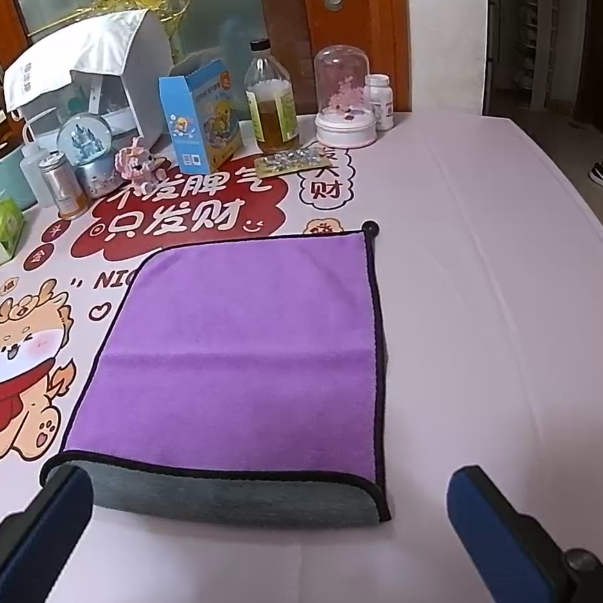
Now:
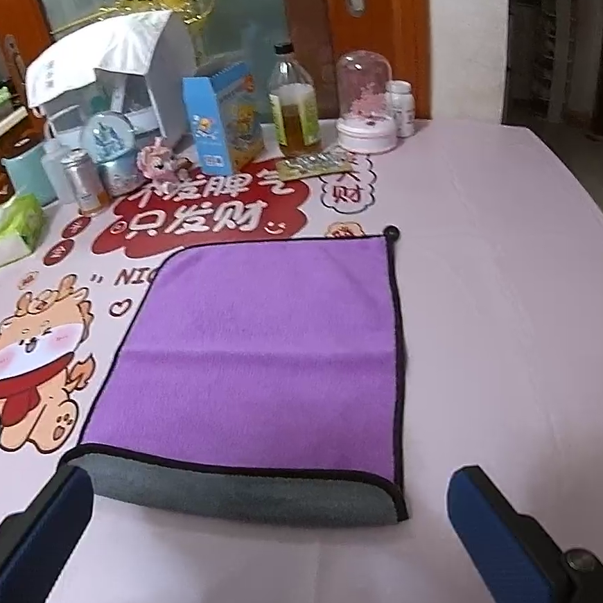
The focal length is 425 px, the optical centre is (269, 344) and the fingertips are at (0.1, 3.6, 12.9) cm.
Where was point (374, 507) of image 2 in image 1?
[355, 508]
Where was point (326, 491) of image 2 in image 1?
[306, 493]
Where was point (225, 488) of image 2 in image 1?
[204, 491]
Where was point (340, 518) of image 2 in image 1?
[321, 519]
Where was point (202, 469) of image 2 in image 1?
[181, 473]
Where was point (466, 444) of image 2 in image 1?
[452, 439]
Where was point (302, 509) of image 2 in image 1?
[282, 511]
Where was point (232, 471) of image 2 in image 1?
[211, 475]
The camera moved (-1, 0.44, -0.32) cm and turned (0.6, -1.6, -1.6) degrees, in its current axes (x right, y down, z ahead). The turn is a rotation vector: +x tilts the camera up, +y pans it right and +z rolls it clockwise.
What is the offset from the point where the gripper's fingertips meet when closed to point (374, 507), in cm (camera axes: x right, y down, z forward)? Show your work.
Match in image 1: (355, 508)
Lens distortion: too large to triangulate
Estimated depth ≈ 28.8 cm
Right of the camera ≈ 7.7 cm
Down from the camera ≈ 12.0 cm
From the fingertips = (right, down, depth) - fingertips = (7.7, 12.0, 28.8) - (0.1, 3.6, 12.9) = (7.6, 8.4, 15.9) cm
Between the fingers? no
